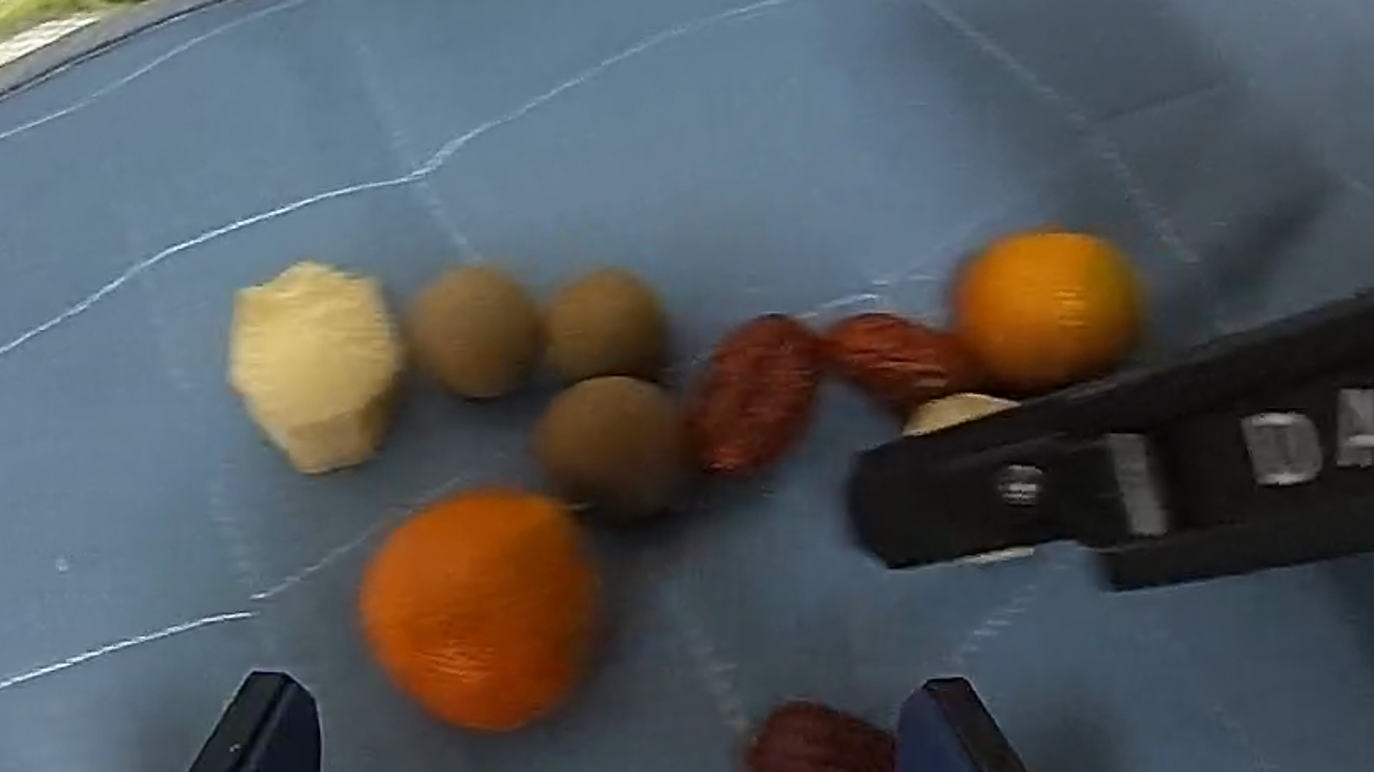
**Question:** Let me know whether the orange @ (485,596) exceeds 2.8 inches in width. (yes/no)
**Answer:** no

